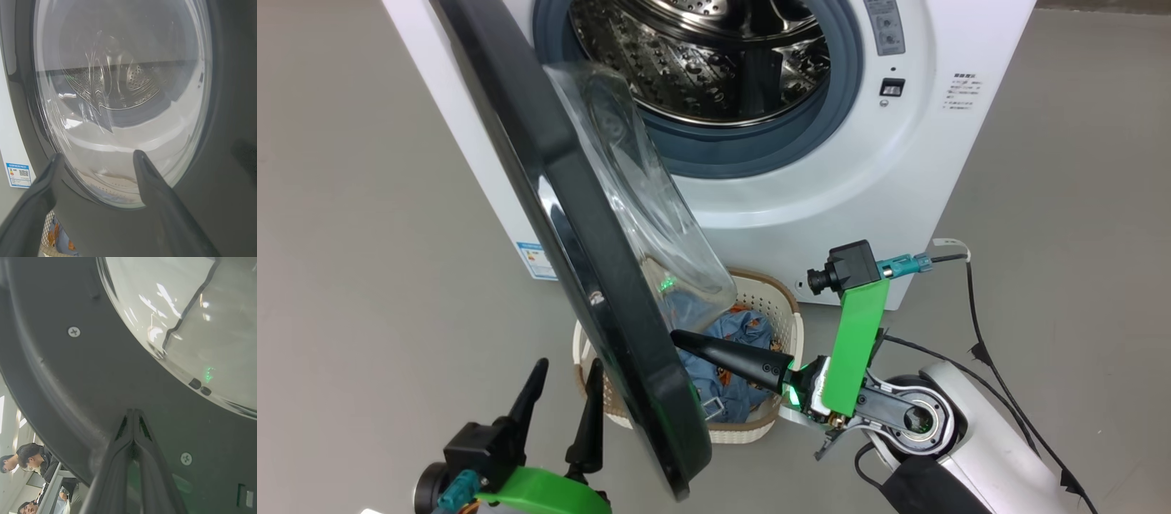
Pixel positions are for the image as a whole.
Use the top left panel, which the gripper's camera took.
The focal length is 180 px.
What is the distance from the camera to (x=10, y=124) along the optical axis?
39.6 centimetres

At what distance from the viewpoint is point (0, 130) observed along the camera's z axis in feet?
1.32

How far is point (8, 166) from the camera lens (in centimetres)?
46.9

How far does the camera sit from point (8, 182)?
54.2 centimetres

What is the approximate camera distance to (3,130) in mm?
404

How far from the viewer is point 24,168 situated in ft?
1.56
